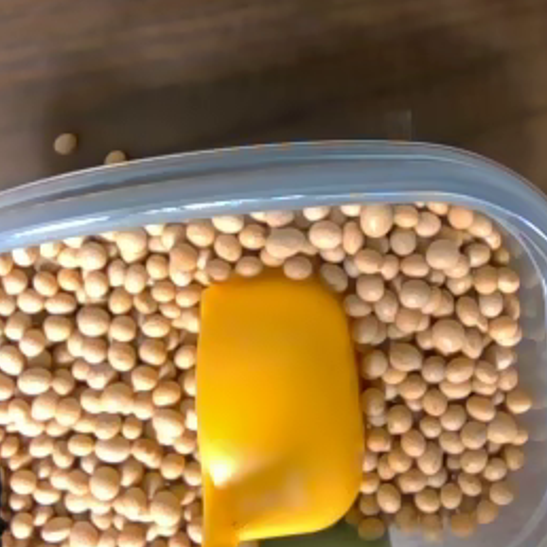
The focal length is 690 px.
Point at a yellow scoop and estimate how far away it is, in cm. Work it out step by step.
Location: (280, 420)
Edges: (277, 276), (281, 535)
Size in the image = √((281 − 277)² + (535 − 276)²) = 259 px
True size ≈ 5.9 cm
Distance from the camera = focal length × true size / size in the image = 690 × 5.9 / 259 = 15.7 cm
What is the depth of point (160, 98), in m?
0.203
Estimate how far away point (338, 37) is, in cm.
19.9
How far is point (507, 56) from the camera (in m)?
0.202
